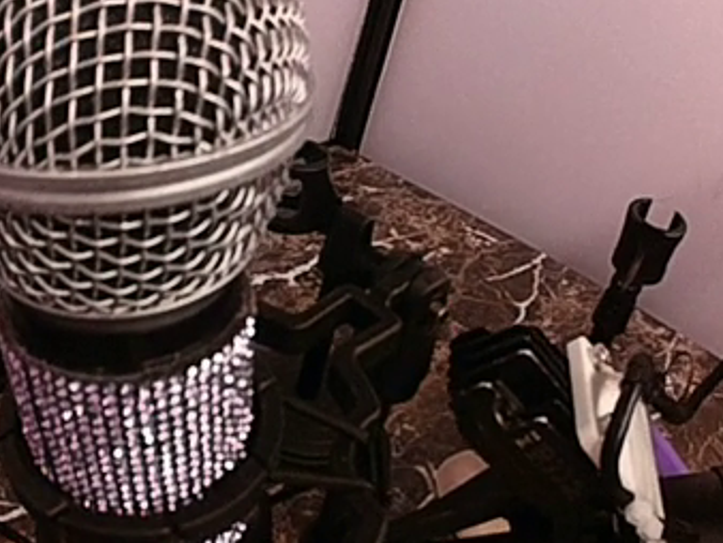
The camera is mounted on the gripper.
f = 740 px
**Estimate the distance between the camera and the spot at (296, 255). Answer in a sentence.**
It's 688 millimetres away.

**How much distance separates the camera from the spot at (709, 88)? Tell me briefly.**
Depth: 723 millimetres.

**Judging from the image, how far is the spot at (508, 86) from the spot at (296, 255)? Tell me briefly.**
Estimated: 358 millimetres.

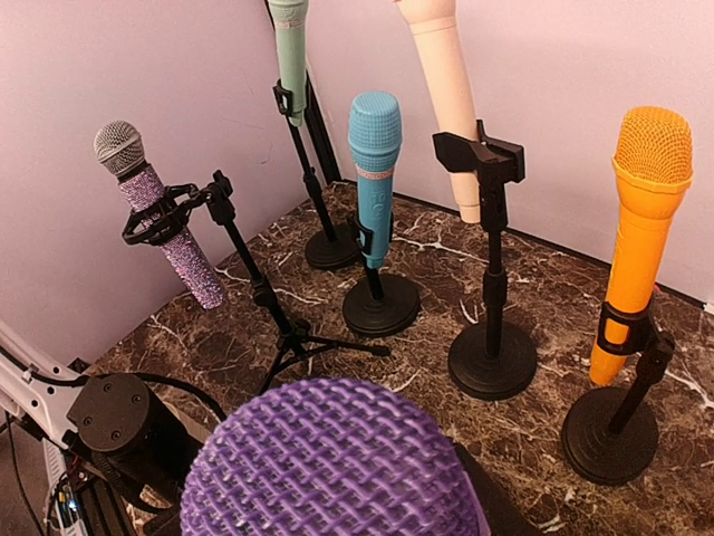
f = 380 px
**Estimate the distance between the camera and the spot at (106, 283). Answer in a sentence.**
It's 652 millimetres away.

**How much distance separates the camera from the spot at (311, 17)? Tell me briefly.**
Depth: 641 millimetres.

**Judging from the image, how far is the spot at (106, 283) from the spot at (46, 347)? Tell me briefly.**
Estimated: 193 millimetres.

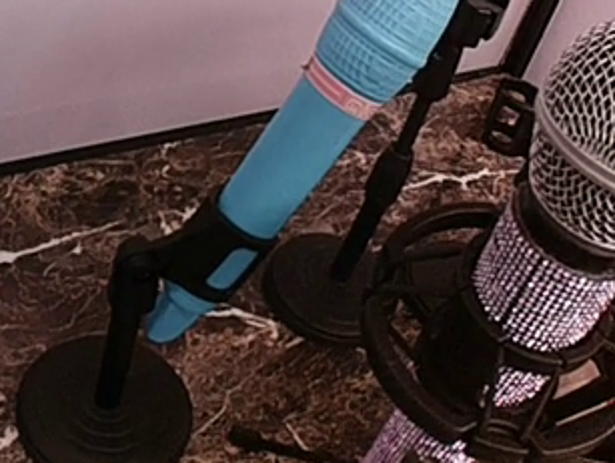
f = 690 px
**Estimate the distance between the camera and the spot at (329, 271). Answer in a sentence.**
It's 548 millimetres away.

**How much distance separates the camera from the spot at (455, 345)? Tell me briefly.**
Depth: 203 millimetres.

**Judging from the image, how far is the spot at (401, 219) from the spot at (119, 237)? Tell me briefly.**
Estimated: 268 millimetres.

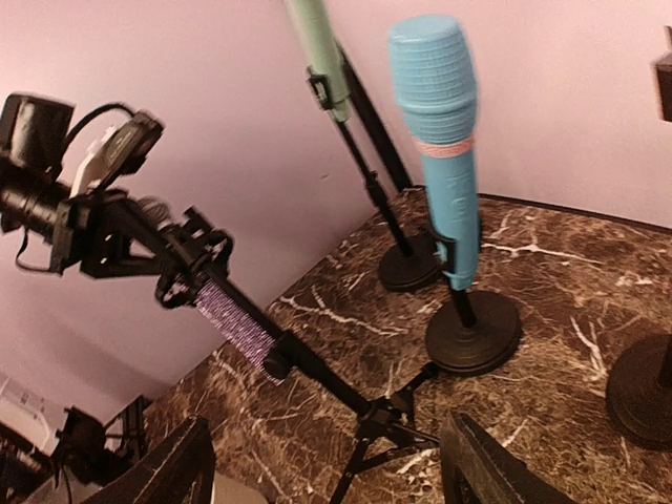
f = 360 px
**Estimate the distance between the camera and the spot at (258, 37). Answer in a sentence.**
It's 585 millimetres away.

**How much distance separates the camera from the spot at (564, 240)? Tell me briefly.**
Depth: 399 millimetres.

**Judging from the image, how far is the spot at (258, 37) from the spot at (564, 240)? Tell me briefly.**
Estimated: 614 millimetres.

